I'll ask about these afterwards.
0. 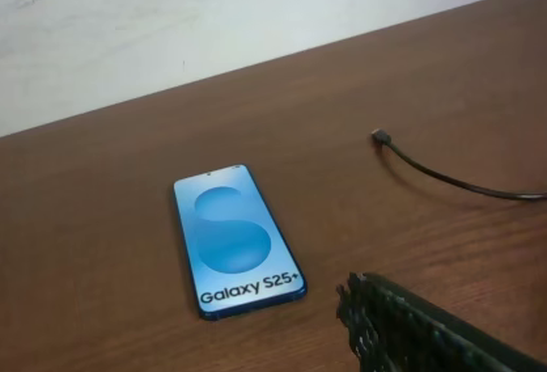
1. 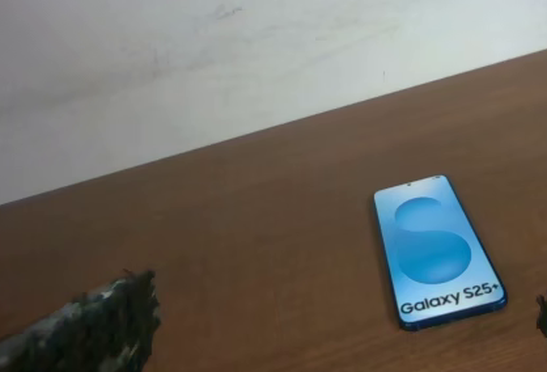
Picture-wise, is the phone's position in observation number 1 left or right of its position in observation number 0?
right
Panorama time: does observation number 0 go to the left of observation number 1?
no
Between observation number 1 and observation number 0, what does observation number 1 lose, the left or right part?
right
